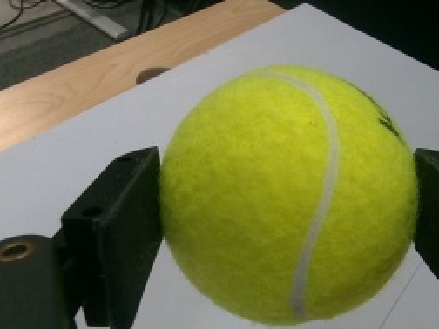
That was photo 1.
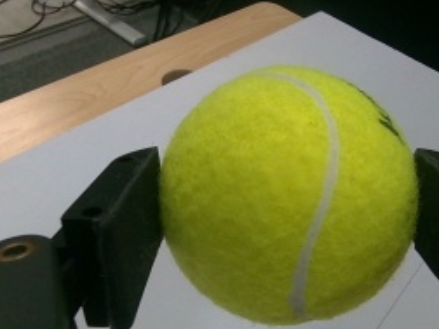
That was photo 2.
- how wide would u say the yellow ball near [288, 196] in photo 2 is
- 5.6 centimeters
